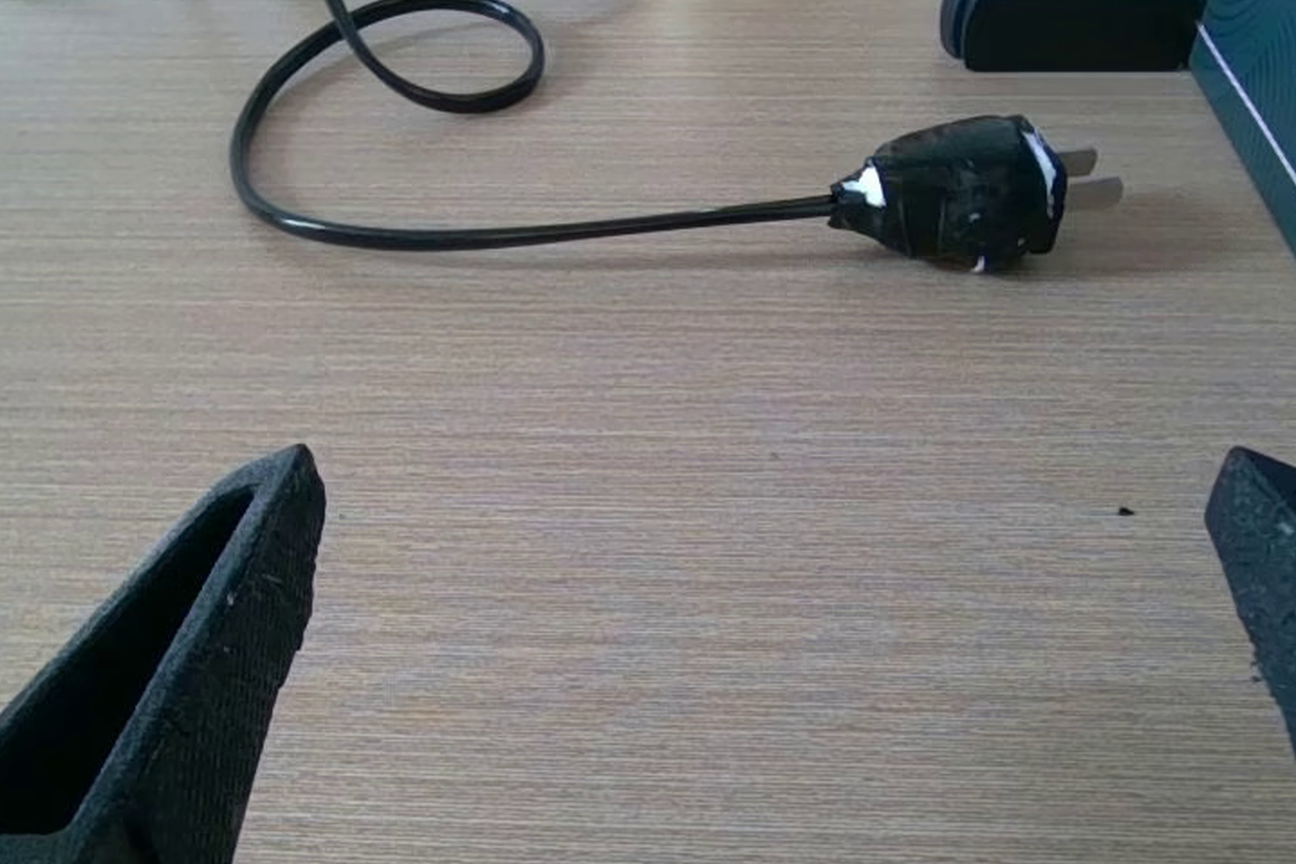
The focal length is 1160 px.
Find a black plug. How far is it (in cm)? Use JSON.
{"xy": [955, 193], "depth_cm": 22.5}
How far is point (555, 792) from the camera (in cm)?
15.9
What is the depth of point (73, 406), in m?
0.221
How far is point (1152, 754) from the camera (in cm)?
15.9
